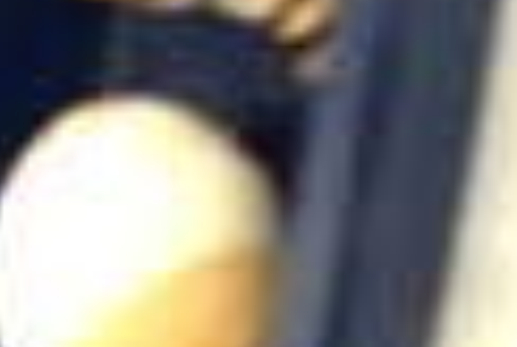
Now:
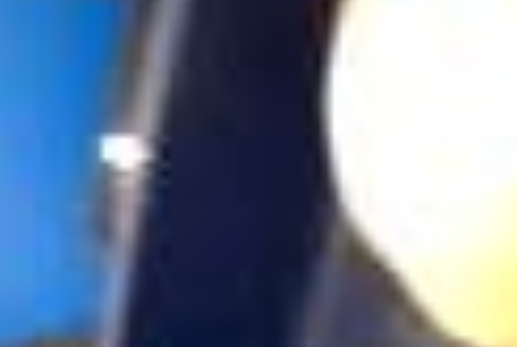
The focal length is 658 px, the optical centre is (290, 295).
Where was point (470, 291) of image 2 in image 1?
out of view
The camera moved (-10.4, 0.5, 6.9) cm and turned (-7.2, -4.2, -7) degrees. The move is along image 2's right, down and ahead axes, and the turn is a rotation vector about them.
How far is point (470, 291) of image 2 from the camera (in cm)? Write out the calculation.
Same point in image 1: out of view, so can't triangulate
Estimated depth ≈ 16.0 cm
